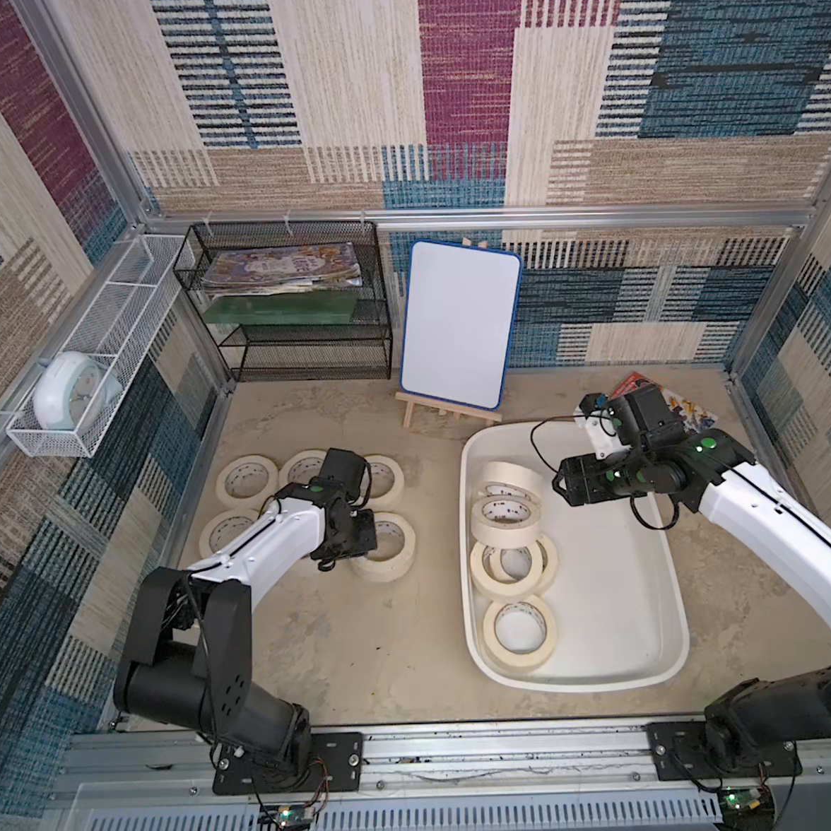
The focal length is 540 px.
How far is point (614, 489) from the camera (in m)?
0.698
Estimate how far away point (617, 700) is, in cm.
79.8
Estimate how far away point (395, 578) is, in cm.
89.8
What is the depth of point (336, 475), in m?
0.739
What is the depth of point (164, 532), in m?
1.021
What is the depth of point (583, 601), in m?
0.883
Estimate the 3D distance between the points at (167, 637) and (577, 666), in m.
0.590
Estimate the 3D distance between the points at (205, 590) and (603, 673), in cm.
61.0
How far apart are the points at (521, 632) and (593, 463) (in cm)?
32.5
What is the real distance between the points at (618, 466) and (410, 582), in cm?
43.5
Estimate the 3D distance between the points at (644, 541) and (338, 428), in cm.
64.8
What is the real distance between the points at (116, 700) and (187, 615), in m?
0.080
